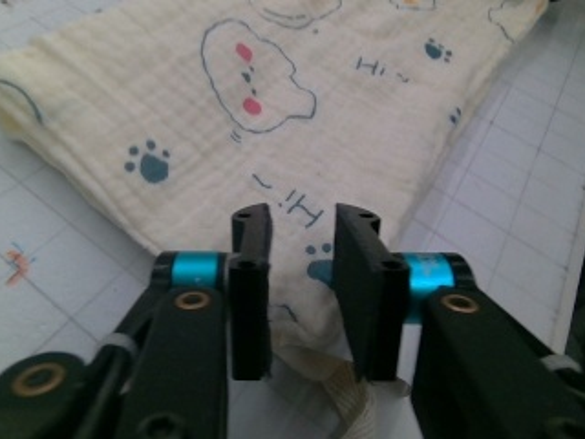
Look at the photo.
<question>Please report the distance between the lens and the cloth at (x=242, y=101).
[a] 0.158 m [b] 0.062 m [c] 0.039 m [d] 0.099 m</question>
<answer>[a]</answer>
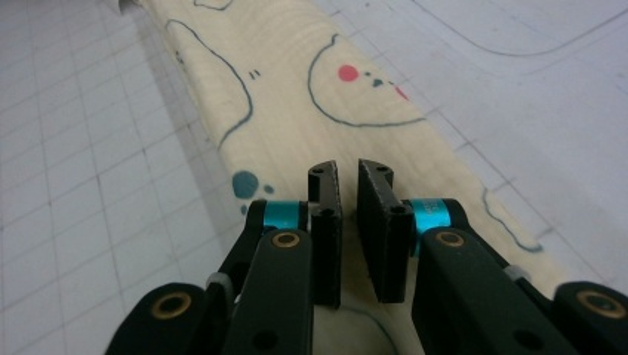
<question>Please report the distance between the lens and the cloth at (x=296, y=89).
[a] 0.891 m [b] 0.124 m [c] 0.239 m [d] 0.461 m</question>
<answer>[b]</answer>
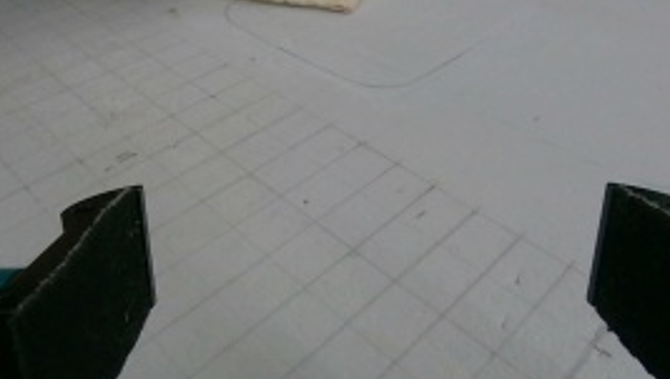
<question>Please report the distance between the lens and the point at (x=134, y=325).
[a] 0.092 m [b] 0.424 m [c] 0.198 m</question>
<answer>[a]</answer>
